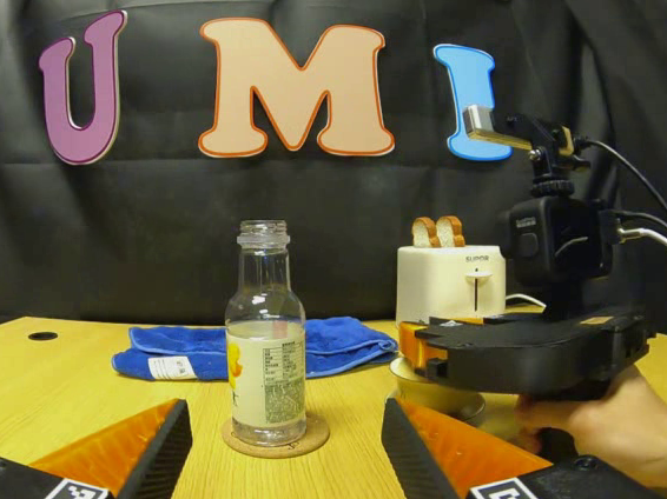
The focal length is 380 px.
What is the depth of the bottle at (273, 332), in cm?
27.5
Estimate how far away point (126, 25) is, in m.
0.65
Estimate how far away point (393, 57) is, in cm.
67.1
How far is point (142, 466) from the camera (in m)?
0.09
